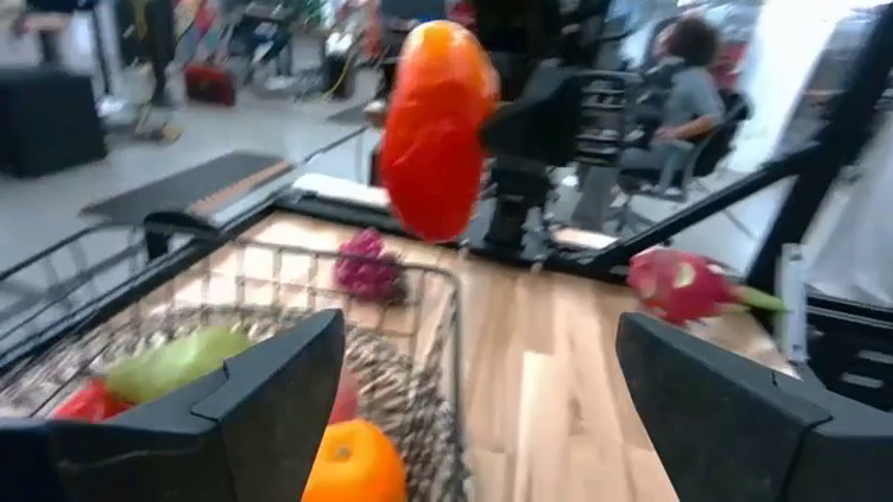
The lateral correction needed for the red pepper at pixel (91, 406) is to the left.
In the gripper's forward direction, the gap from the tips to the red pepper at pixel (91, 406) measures 0.143 m.
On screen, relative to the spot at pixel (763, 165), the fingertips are lower.
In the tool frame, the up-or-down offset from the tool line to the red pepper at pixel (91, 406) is 0.138 m down.
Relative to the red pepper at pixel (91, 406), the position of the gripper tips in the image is higher.
